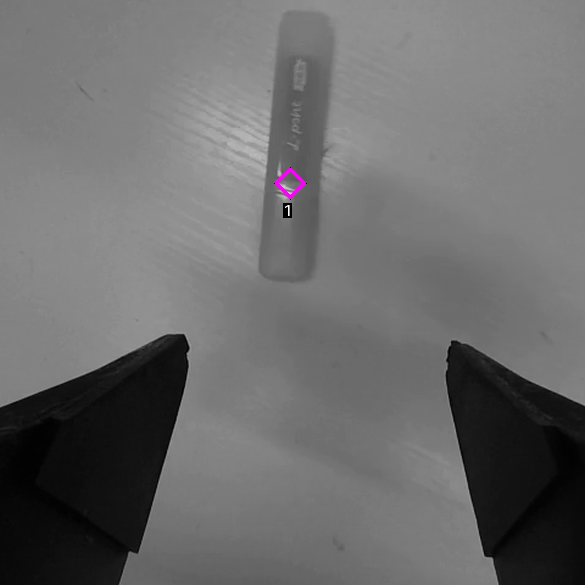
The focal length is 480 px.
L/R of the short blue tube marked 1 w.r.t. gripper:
left
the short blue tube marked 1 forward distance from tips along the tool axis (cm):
9.9
